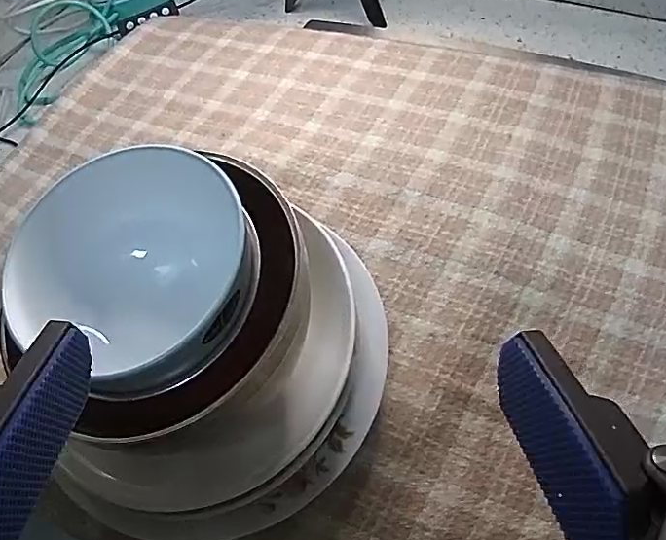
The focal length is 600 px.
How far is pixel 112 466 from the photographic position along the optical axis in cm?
24.5

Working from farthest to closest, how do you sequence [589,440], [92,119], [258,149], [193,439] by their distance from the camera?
[92,119] → [258,149] → [193,439] → [589,440]

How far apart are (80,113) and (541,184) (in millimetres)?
391

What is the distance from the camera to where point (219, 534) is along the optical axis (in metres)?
0.252

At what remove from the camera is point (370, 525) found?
270 millimetres

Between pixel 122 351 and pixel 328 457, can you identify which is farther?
pixel 328 457

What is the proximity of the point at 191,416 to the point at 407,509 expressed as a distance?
0.124m

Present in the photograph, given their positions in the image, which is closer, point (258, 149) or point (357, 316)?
point (357, 316)

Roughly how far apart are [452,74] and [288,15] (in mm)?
227

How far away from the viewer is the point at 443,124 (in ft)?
1.320

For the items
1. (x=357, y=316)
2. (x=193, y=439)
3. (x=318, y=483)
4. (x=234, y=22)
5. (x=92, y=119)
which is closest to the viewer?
(x=193, y=439)

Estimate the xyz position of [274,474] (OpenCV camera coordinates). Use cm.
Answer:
(-2.3, 8.6, 24.2)

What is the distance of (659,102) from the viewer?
0.376m

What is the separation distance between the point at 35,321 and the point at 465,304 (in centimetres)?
21.7

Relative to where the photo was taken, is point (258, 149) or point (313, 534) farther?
point (258, 149)

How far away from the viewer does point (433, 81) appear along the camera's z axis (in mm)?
431

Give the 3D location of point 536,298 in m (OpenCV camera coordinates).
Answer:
(0.111, 0.018, 0.318)

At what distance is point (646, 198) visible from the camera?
1.103 feet

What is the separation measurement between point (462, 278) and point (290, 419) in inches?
5.31

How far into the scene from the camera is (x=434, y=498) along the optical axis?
0.892 ft

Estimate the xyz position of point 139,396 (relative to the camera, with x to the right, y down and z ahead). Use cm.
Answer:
(-6.9, 4.8, 20.9)

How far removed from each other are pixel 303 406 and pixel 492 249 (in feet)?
0.493

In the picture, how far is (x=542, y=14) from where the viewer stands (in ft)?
1.655
